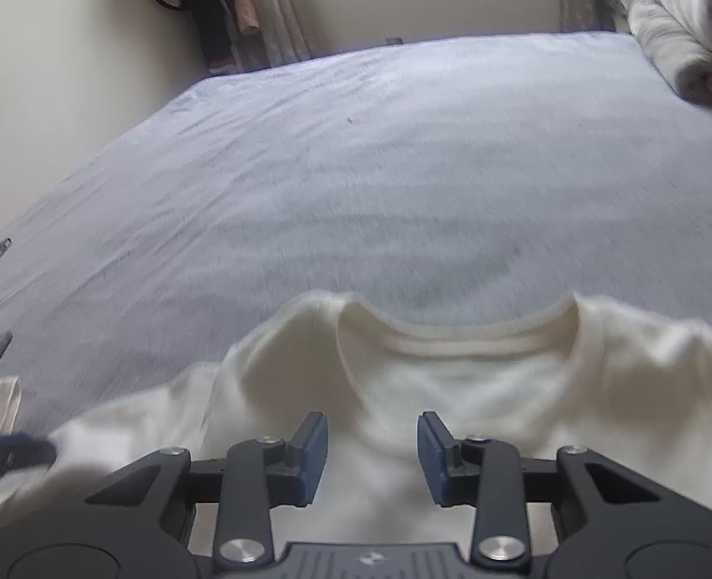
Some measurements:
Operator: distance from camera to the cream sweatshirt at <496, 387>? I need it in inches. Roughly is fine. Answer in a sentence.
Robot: The cream sweatshirt at <496, 387> has a depth from the camera of 8 in.
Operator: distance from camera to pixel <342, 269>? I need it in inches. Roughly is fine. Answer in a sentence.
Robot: Pixel <342, 269> has a depth from the camera of 13 in.
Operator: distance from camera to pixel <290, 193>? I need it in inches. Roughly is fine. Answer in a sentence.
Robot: Pixel <290, 193> has a depth from the camera of 19 in.
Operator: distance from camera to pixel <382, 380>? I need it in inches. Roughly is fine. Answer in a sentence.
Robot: Pixel <382, 380> has a depth from the camera of 9 in.
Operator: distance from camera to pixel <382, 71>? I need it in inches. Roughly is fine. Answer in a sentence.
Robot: Pixel <382, 71> has a depth from the camera of 36 in.
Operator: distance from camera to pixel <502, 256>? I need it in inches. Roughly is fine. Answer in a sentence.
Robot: Pixel <502, 256> has a depth from the camera of 12 in.
